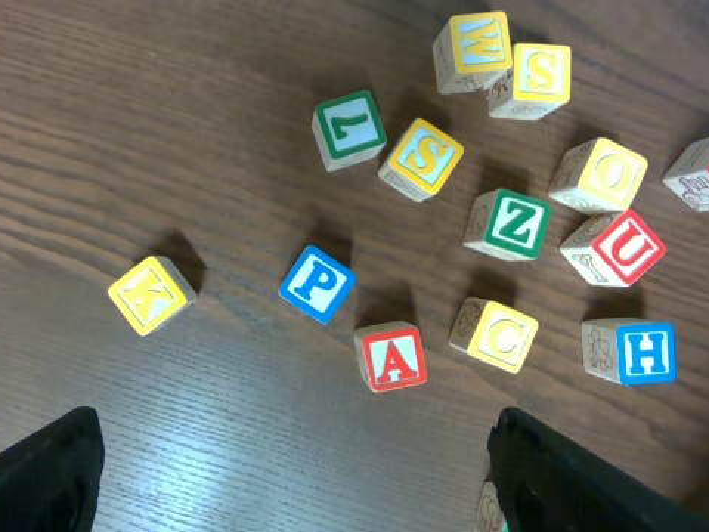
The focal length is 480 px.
1. In a mirrored, selfie-style preview of this shot, which way from the yellow-bordered cube @ (418, 164) is the blue block @ (646, 339): left or right?
left
2. Rotating the picture 90 degrees counterclockwise, which would sit farther right, the blue block @ (646, 339) or the yellow-bordered cube @ (418, 164)?
the blue block
3. If the blue block @ (646, 339) were pushed to the right in the image, would it end up nearer the photo's centre?
no
